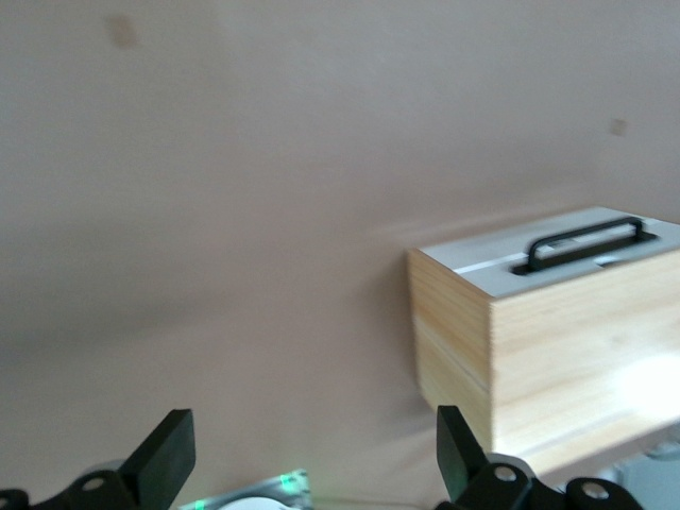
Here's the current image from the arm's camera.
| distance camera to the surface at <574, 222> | 600 millimeters |
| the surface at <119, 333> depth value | 522 millimeters |
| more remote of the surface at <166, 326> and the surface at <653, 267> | The surface at <166, 326> |
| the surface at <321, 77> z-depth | 498 millimeters |
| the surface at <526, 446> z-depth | 477 millimeters |
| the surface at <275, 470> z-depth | 648 millimeters |
